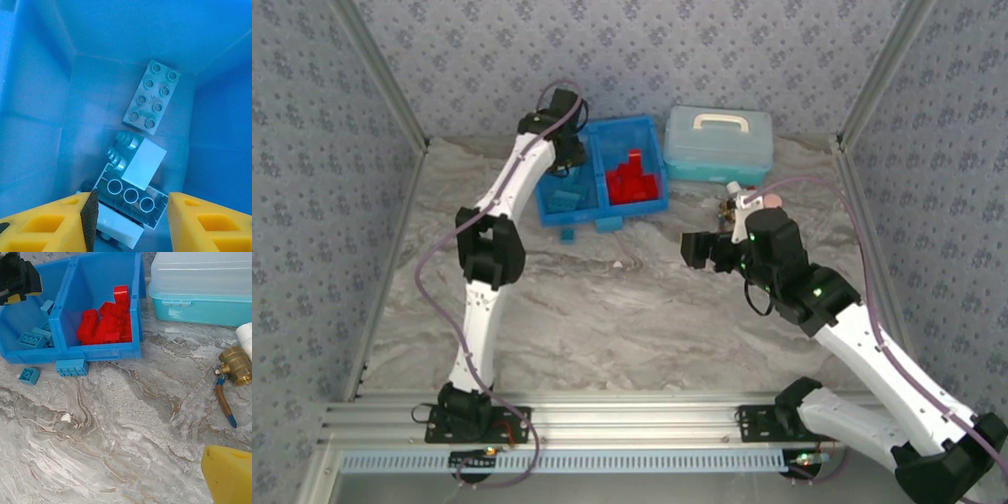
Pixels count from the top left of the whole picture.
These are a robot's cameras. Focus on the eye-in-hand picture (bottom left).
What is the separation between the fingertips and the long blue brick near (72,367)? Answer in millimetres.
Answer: The long blue brick near (72,367) is 338 mm away.
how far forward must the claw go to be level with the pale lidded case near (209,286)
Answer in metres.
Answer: I'd say 0.308 m.
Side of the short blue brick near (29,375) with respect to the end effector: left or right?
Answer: Confirmed: left.
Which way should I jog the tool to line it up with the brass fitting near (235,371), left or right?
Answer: Right!
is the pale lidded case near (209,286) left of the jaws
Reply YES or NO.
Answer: NO.
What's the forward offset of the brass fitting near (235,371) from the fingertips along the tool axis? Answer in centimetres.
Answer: Roughly 22.7 cm ahead of the tips.
